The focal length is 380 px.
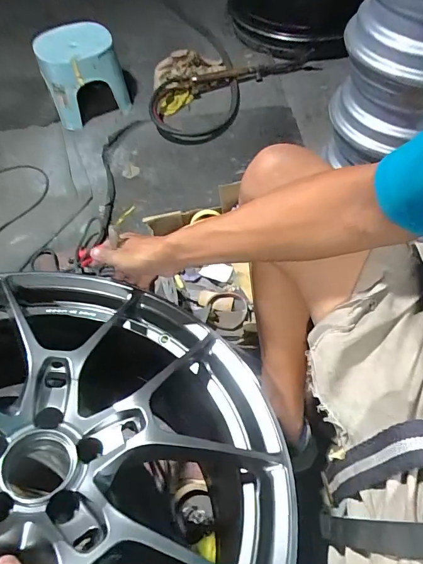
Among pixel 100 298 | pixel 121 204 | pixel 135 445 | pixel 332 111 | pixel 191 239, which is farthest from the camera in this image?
pixel 121 204

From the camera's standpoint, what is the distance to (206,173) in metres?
1.105

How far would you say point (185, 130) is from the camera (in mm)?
1173

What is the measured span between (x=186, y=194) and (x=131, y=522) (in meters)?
0.873

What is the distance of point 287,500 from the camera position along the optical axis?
0.396 m

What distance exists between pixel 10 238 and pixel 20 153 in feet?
1.052

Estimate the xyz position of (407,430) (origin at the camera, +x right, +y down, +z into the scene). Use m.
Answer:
(0.168, 0.127, 0.327)

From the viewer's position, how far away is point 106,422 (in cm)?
42.7

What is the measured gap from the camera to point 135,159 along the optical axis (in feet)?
3.813

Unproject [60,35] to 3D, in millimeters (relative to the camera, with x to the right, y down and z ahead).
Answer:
(-479, -782, 1214)

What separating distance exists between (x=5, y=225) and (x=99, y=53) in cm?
59.8

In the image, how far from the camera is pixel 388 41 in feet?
2.277

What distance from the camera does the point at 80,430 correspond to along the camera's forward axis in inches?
16.55

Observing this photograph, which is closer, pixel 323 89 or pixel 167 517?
pixel 167 517

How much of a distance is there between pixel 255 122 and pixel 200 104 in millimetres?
199

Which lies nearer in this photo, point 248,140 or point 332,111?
point 332,111

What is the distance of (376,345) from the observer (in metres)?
0.408

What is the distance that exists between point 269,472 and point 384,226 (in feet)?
0.933

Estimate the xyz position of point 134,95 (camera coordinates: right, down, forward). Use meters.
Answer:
(-0.276, -0.667, 1.370)

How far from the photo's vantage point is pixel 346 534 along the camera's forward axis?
1.187 feet

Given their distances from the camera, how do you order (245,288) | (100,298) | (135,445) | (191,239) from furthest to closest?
(245,288) > (100,298) > (191,239) > (135,445)

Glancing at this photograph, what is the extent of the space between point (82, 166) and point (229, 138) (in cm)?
46.1

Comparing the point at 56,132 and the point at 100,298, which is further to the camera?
the point at 56,132
